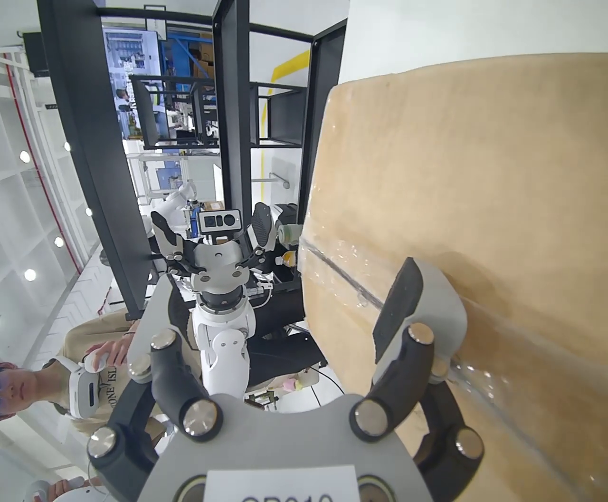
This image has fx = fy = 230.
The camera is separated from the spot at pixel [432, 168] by 4 in.
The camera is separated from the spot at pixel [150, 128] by 45 in.
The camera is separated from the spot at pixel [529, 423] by 3 in.
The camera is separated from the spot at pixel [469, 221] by 4 in.
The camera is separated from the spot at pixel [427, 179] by 4 in.
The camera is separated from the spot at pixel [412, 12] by 10 in.
